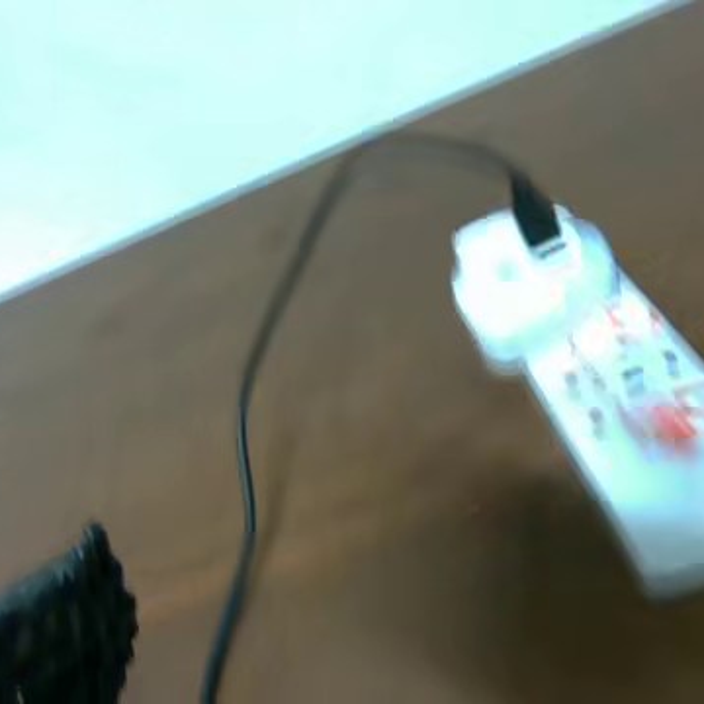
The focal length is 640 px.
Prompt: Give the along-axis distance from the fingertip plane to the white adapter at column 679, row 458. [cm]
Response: 12.3 cm ahead.

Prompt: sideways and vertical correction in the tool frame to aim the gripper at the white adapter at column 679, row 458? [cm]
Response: Move 9.5 cm to the right and 6.1 cm down.

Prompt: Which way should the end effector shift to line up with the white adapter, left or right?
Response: I'm going with right.

